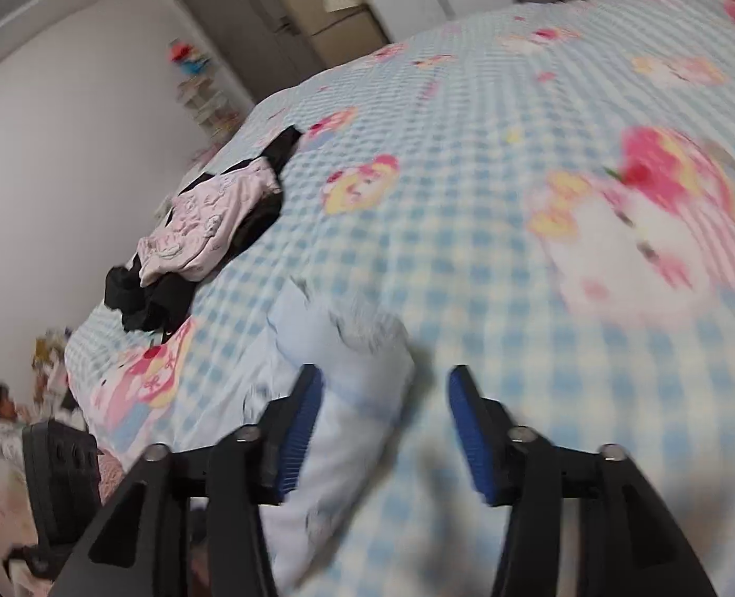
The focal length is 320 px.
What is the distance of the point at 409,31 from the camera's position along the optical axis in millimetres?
1271

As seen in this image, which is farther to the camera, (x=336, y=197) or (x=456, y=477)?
(x=336, y=197)

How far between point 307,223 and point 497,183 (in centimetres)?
20.8

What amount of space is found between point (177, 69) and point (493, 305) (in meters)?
2.948

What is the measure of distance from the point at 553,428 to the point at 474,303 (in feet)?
0.312

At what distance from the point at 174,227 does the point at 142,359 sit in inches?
9.22

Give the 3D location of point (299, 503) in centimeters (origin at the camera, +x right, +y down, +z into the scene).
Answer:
(-3.6, 10.6, 14.2)

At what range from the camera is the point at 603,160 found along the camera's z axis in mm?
211

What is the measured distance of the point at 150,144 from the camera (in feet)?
5.704

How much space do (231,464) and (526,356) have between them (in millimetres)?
148

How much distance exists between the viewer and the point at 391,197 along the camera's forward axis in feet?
1.009

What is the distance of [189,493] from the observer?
64 millimetres

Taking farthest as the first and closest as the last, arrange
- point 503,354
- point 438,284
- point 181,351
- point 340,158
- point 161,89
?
1. point 161,89
2. point 340,158
3. point 181,351
4. point 438,284
5. point 503,354

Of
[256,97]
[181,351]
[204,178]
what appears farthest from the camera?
[256,97]

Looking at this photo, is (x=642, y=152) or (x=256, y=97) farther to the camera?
(x=256, y=97)

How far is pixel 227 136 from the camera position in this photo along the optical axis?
214.4 cm

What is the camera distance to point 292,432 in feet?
0.268

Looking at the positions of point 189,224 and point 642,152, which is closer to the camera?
point 642,152

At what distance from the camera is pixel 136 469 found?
58mm

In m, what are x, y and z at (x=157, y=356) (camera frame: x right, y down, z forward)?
(-0.263, 0.073, 0.342)

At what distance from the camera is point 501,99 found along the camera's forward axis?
33.2 centimetres

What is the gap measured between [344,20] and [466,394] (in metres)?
2.109

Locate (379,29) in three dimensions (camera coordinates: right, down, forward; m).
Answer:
(0.047, -1.532, 1.385)
